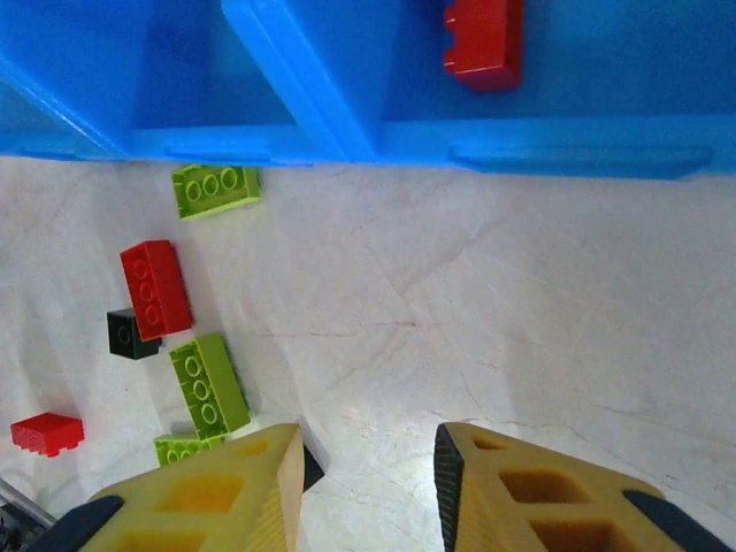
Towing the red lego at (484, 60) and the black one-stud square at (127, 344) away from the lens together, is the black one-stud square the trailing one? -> No.
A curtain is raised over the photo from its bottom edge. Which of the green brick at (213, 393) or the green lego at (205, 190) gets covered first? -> The green brick.
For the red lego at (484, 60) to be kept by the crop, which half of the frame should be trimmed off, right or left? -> Left.
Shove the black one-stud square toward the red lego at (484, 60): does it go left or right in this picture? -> Right.
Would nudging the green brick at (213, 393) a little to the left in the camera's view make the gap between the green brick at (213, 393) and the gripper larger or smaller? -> Larger.
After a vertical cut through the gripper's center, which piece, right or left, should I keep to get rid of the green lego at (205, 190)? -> Right.
